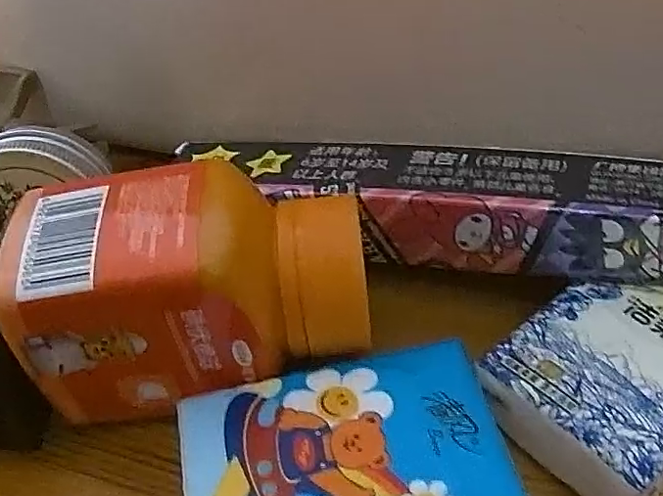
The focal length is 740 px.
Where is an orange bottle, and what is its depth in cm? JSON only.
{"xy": [144, 290], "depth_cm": 12.3}
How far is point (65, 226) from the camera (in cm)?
12.8
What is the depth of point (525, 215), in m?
0.148
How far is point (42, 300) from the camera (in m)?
0.121
